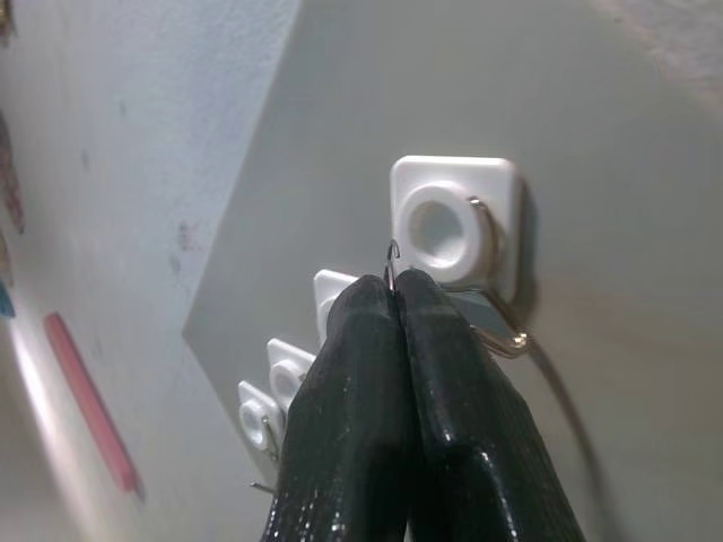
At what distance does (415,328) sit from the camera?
2.86 inches

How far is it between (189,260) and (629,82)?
9.43 inches

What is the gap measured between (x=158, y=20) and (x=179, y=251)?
12.4 cm

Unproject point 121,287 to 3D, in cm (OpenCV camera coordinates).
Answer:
(-20.2, 1.8, 38.7)

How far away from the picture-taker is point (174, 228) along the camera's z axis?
0.904ft

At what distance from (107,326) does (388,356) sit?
0.47 m

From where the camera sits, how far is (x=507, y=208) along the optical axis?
0.11 meters

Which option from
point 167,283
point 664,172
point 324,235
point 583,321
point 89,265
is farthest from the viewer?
point 89,265

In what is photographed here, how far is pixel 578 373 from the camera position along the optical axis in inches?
4.74

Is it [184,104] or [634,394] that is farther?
[184,104]

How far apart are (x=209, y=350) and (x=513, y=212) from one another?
22.7 cm

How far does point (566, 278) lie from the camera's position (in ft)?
0.38

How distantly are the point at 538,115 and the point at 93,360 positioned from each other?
0.60m

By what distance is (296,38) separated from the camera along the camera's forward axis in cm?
15.6

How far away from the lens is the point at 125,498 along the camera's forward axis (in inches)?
24.66

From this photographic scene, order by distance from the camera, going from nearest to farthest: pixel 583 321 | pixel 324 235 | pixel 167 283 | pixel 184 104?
pixel 583 321 < pixel 324 235 < pixel 184 104 < pixel 167 283

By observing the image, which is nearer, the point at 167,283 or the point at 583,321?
the point at 583,321

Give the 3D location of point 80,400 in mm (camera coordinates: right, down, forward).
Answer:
(-401, 193, 656)

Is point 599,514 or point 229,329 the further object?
point 229,329

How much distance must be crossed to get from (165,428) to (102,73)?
296 millimetres

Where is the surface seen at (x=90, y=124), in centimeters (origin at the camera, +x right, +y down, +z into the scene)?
(-19.7, -10.3, 33.5)

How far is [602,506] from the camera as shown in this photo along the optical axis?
0.13 metres

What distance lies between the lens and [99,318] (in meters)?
0.47
